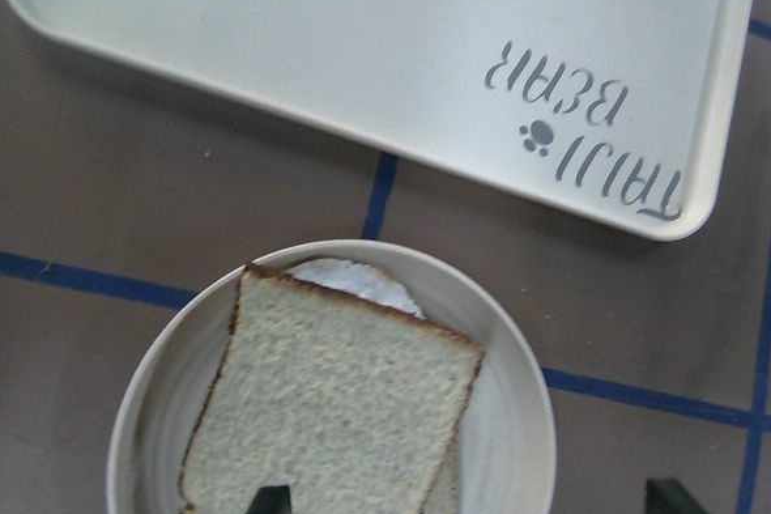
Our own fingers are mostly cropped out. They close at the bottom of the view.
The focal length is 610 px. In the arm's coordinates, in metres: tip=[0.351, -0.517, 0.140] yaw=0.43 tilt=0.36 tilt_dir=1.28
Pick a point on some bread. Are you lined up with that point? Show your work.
Bread: at (340, 395)
Going straight down, the gripper lands at: (389, 451)
Gap right in the picture ≈ -0.022 m
Gap up in the picture ≈ 0.024 m
Picture right, in the arm's axes = (cos(yaw), sin(yaw)) = (cos(0.43), sin(0.43)) = (0.909, 0.417)
Picture up, in the arm's axes = (-sin(yaw), cos(yaw)) = (-0.417, 0.909)
Move = gap right × picture right + gap up × picture up = -0.022 × (0.909, 0.417) + 0.024 × (-0.417, 0.909) = (-0.030, 0.013) m
Target = tip + move = (0.351, -0.517) + (-0.030, 0.013) = (0.321, -0.504) m
Length of the move = √((-0.030)² + 0.013²) = 0.033 m
Lined up (within 0.02 m)? 0.033 ≥ 0.02, so no
